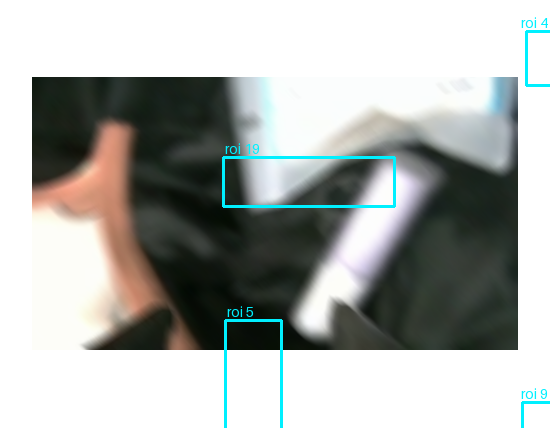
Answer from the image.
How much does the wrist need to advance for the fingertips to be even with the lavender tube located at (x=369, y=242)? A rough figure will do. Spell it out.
seventy-eight millimetres
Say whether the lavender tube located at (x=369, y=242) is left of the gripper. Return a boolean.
false
